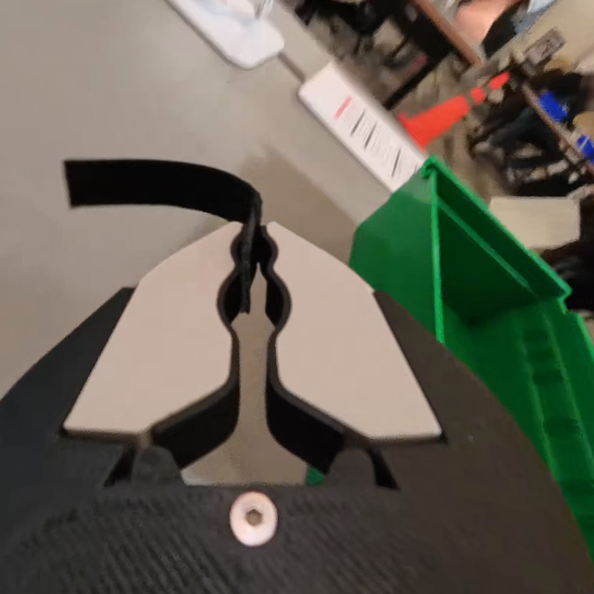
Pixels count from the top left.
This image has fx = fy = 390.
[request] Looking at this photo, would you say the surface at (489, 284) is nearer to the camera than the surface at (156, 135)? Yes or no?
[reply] no
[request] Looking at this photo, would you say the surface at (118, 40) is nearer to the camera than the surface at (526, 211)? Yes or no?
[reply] yes
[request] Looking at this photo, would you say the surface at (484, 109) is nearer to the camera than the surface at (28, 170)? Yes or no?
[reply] no
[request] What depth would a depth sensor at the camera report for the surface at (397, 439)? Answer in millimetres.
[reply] 70 mm
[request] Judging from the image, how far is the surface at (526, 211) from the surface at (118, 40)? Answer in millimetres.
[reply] 2646 mm
